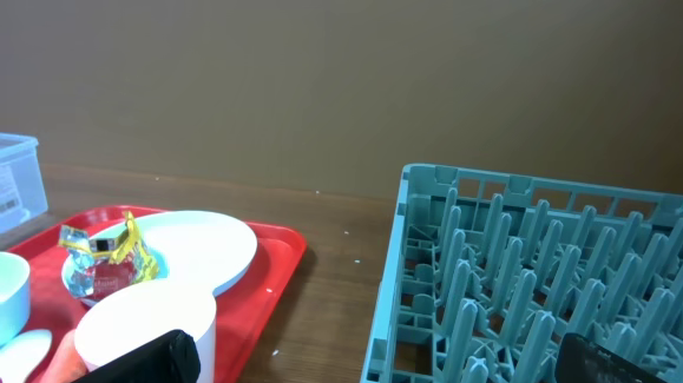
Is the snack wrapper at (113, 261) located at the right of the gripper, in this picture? no
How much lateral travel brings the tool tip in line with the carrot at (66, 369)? left 22.8 centimeters
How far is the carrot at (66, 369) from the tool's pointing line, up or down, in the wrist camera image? down 15.2 centimeters
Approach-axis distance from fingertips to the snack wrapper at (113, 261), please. 21.8 centimeters
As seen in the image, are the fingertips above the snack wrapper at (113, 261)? no
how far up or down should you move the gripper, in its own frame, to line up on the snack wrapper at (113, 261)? down 11.1 centimeters
